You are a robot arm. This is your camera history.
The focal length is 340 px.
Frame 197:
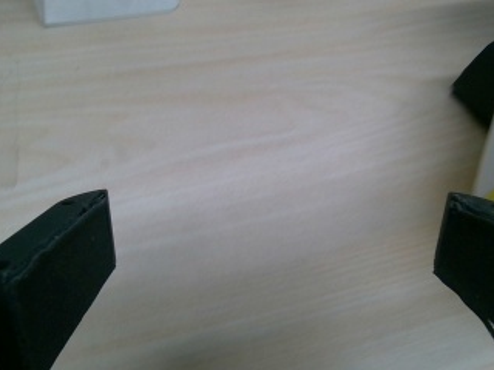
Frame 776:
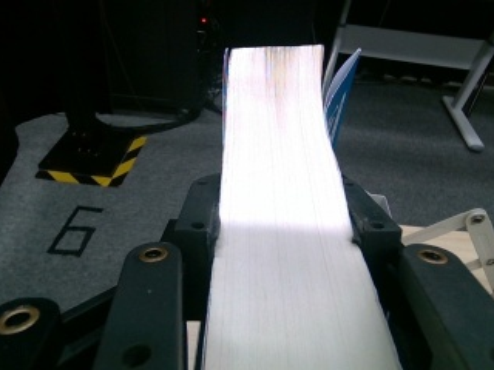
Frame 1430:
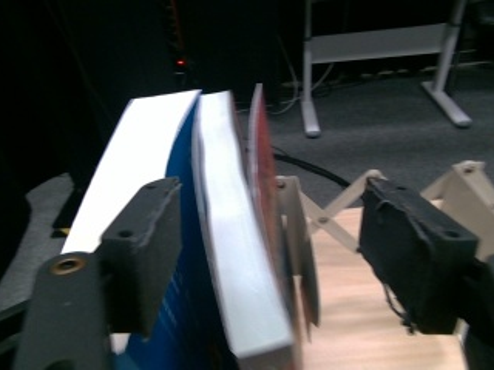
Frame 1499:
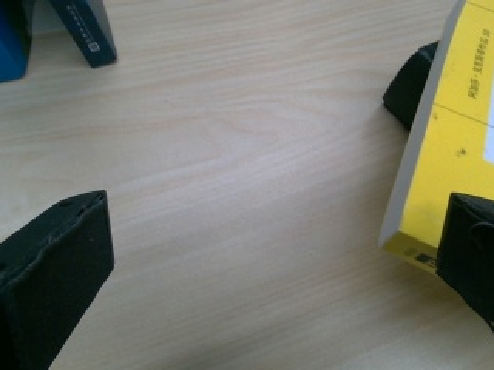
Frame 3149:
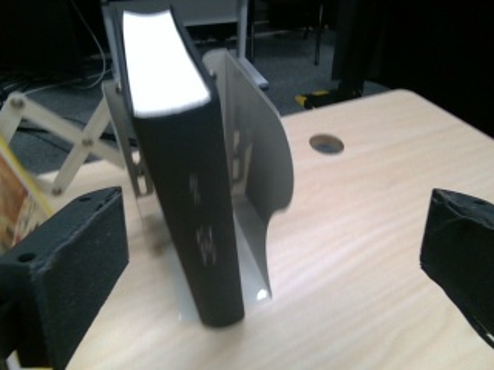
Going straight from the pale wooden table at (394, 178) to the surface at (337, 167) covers 7.4 centimetres.
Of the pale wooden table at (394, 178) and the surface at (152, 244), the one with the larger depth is the pale wooden table at (394, 178).
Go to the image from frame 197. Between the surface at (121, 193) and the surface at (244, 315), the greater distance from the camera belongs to the surface at (121, 193).
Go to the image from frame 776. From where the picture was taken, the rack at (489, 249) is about 24.4 centimetres away.
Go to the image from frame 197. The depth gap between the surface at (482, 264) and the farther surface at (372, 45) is 14.3 centimetres.
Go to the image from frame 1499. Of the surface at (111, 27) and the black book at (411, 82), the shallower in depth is the black book at (411, 82).
